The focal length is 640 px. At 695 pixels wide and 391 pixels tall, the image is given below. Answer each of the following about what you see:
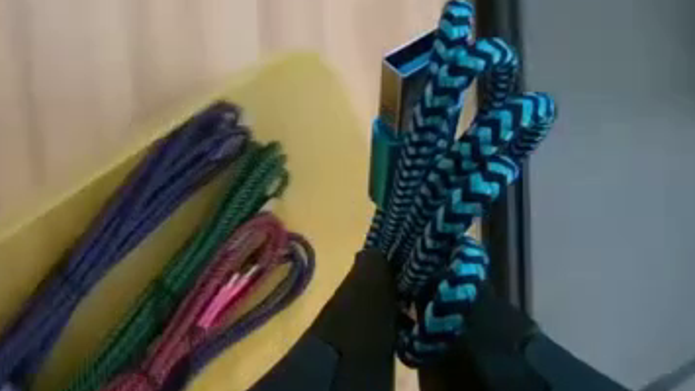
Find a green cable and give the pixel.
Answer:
[196, 251]

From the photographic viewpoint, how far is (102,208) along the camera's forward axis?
22.8cm

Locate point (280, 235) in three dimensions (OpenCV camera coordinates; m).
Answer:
(-0.027, 0.016, 0.264)

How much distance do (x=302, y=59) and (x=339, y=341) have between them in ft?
0.75

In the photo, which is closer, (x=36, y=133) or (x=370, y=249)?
(x=370, y=249)

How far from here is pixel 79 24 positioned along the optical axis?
22.6 centimetres

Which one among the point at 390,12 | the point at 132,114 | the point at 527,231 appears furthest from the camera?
the point at 527,231

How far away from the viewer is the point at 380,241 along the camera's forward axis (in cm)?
10.4

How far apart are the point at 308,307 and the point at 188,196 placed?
0.09 meters

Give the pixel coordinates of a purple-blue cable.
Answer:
(118, 233)

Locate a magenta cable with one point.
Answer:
(224, 305)

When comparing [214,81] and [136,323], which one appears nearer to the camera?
[136,323]

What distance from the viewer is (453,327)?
0.08 metres

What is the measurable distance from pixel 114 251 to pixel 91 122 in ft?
0.16

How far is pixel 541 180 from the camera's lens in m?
0.40

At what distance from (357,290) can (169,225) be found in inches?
6.77

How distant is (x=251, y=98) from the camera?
27.0cm

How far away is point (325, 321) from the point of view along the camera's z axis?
0.256ft

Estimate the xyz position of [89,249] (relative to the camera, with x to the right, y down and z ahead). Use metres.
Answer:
(-0.090, 0.019, 0.222)

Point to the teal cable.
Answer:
(445, 182)

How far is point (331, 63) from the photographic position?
295 mm
